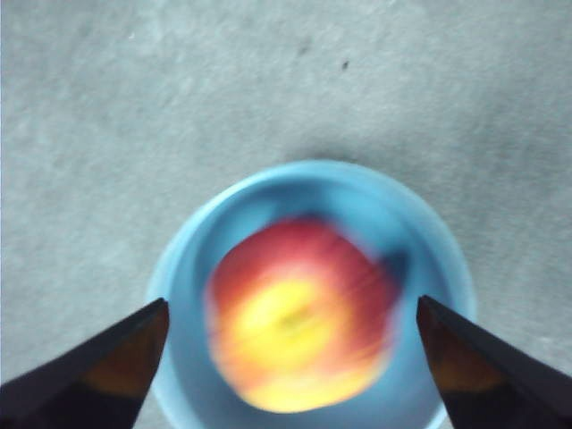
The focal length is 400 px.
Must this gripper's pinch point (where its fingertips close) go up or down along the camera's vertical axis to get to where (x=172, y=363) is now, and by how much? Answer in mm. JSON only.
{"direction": "down", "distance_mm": 28}

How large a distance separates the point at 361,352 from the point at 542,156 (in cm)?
15.1

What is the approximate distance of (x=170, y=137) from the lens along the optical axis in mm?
219

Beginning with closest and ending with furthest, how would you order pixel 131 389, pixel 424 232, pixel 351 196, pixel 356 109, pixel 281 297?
pixel 131 389 → pixel 281 297 → pixel 351 196 → pixel 424 232 → pixel 356 109

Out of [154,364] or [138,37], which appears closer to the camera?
[154,364]

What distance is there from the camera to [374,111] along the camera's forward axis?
8.63 inches

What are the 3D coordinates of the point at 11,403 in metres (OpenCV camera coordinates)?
(-0.049, 0.033, 0.070)

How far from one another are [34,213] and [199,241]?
10.7 cm

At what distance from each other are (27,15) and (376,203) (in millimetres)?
221

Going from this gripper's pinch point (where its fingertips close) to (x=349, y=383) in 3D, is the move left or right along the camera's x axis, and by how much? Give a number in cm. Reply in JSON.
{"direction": "right", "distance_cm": 1.9}

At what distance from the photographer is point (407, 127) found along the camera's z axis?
218 mm

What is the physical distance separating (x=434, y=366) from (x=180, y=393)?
98 millimetres

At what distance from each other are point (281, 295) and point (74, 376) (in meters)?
0.08

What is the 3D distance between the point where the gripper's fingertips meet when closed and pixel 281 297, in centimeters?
2.5

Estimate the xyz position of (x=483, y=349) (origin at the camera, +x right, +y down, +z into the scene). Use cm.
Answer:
(4.1, 3.0, 8.8)

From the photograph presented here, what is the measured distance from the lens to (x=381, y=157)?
0.22 metres

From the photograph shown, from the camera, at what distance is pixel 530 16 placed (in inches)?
8.73

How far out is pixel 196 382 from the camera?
0.532 feet

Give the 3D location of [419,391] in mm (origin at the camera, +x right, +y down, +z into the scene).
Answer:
(51, 72, 164)

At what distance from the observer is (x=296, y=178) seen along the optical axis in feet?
0.56

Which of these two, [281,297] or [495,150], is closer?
[281,297]

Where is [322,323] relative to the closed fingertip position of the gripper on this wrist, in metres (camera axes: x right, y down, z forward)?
(0.010, 0.010, 0.023)

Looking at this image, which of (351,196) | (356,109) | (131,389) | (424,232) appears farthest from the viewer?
(356,109)

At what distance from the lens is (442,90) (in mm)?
219

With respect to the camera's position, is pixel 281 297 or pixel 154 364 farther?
pixel 281 297

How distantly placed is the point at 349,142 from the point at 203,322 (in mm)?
118

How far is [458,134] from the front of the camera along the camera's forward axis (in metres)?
0.22
